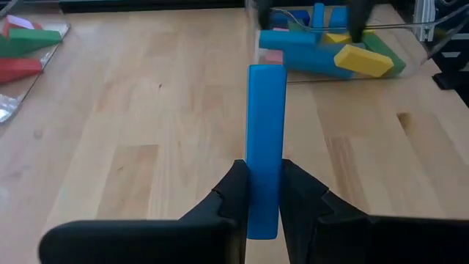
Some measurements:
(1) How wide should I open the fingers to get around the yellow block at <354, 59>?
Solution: around 0.028 m
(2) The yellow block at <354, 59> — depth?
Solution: around 0.296 m
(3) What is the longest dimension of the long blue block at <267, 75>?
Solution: around 0.074 m
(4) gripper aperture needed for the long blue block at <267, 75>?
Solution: around 0.015 m
